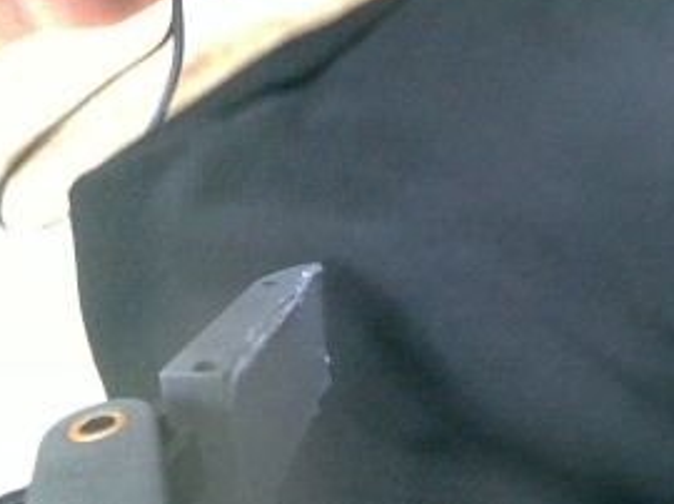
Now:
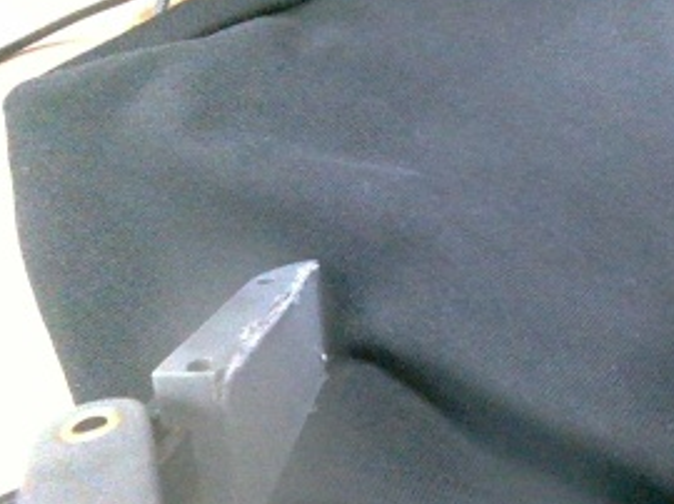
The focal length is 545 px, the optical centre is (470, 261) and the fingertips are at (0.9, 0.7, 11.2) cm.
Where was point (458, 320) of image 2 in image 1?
[452, 334]
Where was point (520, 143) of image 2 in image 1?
[499, 192]
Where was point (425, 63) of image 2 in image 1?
[415, 126]
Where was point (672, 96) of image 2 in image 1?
[643, 136]
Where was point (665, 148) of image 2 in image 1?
[636, 185]
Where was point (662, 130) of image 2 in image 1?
[633, 169]
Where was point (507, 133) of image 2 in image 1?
[489, 183]
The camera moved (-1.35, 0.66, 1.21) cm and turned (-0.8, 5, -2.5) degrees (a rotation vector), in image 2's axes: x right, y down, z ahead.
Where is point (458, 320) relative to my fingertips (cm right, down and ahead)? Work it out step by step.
In image 1: (452, 334)
Lens distortion: small
Without the rotation = (452, 334) rotated by (0.8, -5, 2.5) degrees = (401, 325)
Disparity in x = 401 − 458 = -57 px
Pixels from centre = 401 − 470 = -69 px
Depth = (focal length × move right − pixels from centre × move ahead) / disparity = (545 × (-1.35) − (-69) × 1.21) / (-57) = (-735.75 − (-83.49)) / (-57) = -652.26 / (-57) = 11.4 cm
Right of the camera = (x − centre x) × depth / focal length = (458 − 470) × 11.4 / 545 = -0.3 cm
Down from the camera = (y − centre y) × depth / focal length = (320 − 261) × 11.4 / 545 = 1.2 cm
Offset = (right, down, depth) − fingertips = (-0.3, 1.2, 11.4) − (0.9, 0.7, 11.2) = (-1.2, 0.5, 0.2) cm
Between the fingers? yes
